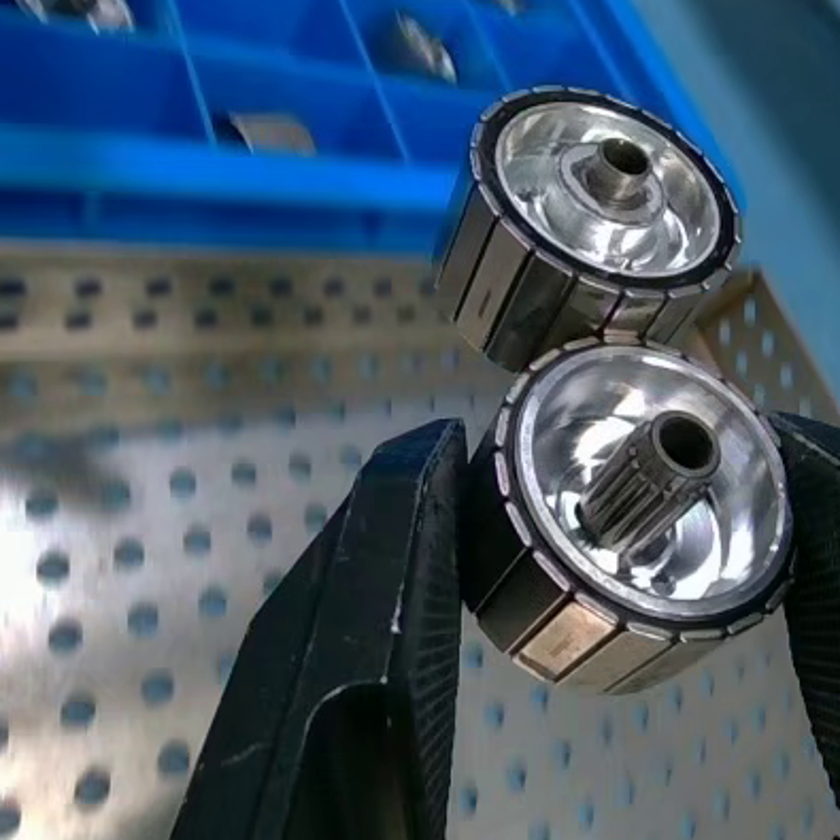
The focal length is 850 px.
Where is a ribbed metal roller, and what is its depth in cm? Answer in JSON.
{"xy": [592, 217], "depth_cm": 10.0}
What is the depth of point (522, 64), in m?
0.328
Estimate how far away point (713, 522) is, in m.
0.084
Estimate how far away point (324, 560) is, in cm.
6.8
